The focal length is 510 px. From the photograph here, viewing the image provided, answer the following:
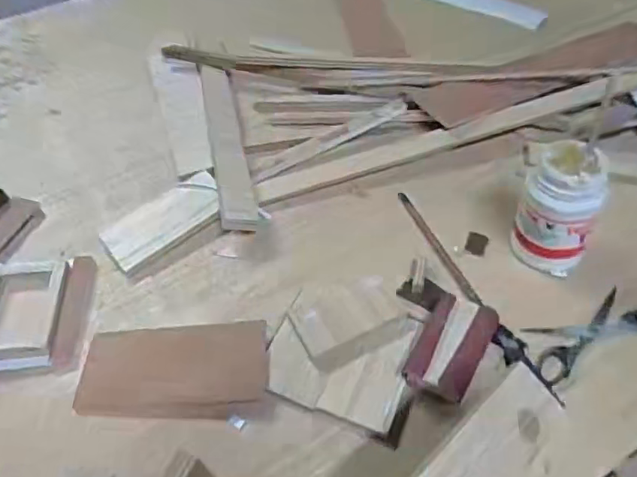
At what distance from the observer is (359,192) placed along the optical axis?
0.667 metres

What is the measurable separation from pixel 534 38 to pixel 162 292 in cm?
80.2

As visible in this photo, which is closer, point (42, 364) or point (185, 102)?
point (42, 364)

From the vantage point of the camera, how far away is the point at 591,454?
1.727ft

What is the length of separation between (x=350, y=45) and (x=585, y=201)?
24.87 inches

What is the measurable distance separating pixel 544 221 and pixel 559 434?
0.228m

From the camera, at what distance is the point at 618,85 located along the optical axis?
79.1cm

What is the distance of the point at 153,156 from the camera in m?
0.721

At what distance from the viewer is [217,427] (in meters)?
0.479

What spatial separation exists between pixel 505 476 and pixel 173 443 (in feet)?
0.943

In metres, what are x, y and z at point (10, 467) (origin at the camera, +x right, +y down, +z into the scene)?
(-0.279, 0.208, 0.467)

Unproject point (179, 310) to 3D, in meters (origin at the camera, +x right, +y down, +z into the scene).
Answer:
(-0.153, 0.079, 0.569)

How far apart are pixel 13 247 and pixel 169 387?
0.302 meters

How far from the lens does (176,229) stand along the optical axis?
63.6 centimetres

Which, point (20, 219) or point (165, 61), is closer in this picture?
point (20, 219)

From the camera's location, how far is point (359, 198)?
0.659 metres

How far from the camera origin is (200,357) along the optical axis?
1.643ft

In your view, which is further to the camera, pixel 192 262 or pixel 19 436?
pixel 192 262

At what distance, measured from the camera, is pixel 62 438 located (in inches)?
18.83

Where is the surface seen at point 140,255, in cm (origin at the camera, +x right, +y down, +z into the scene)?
(-21.4, 2.0, 61.8)

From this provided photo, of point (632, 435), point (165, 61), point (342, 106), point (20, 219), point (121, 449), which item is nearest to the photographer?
point (121, 449)

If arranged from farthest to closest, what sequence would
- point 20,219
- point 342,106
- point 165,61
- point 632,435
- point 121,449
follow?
point 165,61 > point 342,106 > point 20,219 > point 632,435 > point 121,449

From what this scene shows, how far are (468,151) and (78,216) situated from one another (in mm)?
511
